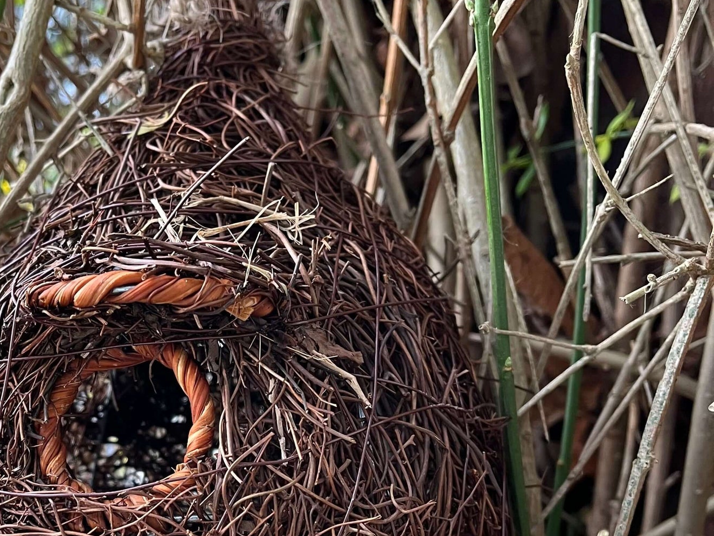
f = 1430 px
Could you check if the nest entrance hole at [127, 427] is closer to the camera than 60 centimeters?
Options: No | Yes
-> Yes
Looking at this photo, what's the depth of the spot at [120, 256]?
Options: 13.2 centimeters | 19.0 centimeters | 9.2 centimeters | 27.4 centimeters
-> 27.4 centimeters
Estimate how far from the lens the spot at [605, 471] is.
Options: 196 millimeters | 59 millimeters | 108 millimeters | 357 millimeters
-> 357 millimeters
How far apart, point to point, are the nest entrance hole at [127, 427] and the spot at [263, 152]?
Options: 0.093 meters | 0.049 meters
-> 0.093 meters
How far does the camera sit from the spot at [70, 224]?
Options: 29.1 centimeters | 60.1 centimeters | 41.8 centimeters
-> 29.1 centimeters
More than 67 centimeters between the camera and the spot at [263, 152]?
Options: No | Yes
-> No
